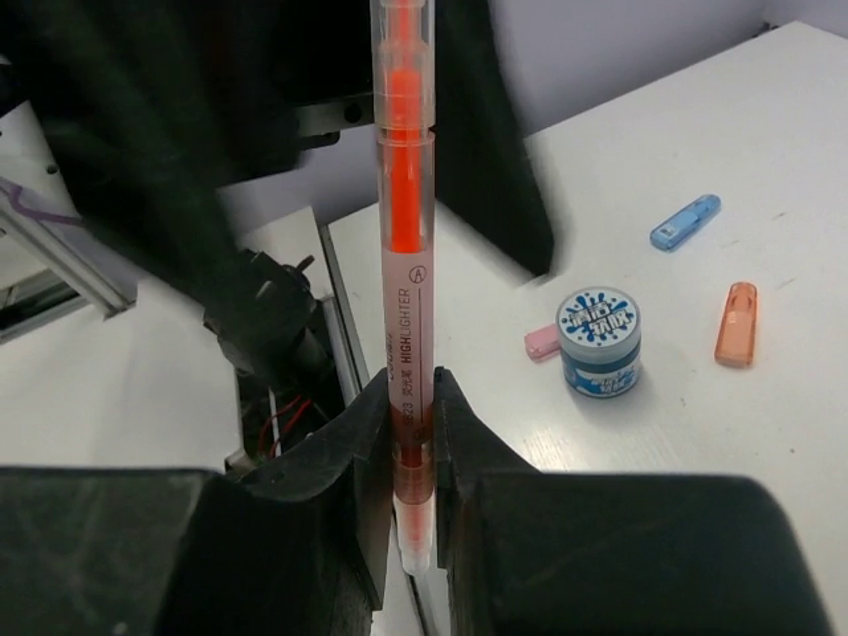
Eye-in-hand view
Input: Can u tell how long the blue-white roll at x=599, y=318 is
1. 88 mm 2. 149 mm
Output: 1.
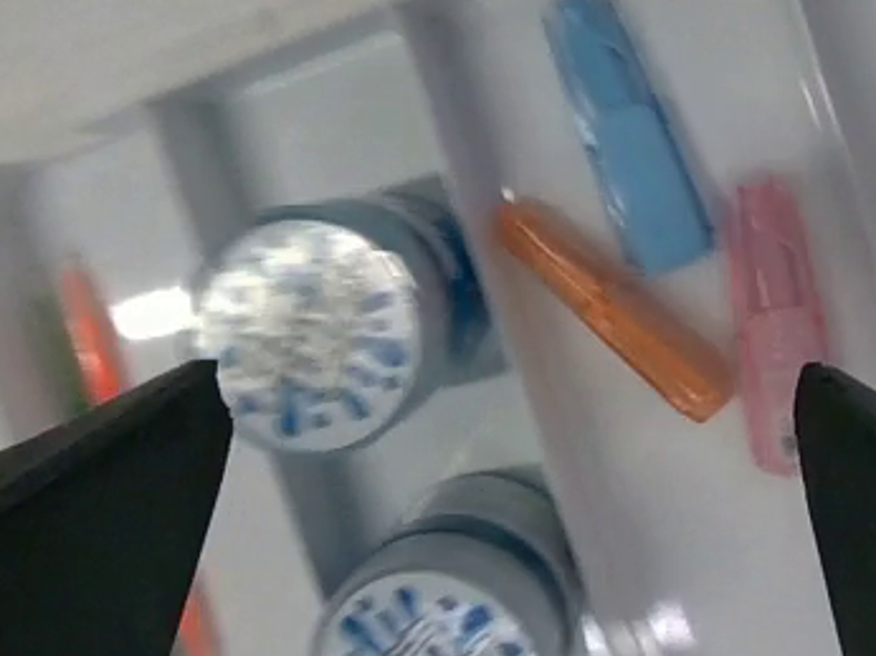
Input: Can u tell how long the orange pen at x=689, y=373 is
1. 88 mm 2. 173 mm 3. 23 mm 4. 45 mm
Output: 1.
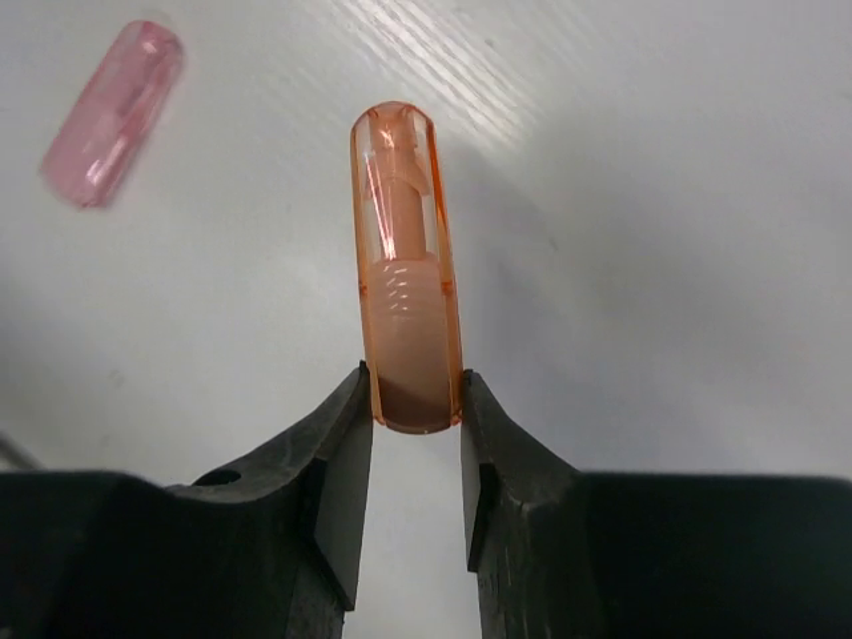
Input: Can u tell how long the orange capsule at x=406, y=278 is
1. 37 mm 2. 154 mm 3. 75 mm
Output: 3.
